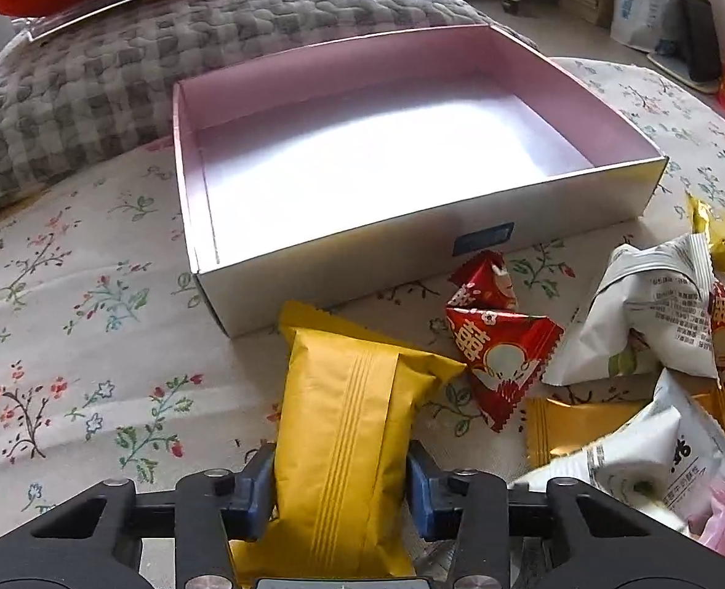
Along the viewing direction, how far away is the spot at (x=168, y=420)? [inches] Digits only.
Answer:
6.9
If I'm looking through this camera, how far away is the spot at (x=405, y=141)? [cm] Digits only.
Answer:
28.4
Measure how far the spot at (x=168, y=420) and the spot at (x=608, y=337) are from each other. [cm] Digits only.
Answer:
18.2
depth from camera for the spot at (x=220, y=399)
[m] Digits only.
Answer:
0.182
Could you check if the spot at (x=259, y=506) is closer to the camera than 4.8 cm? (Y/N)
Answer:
N.
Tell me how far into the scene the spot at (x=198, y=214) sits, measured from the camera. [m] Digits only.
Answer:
0.212
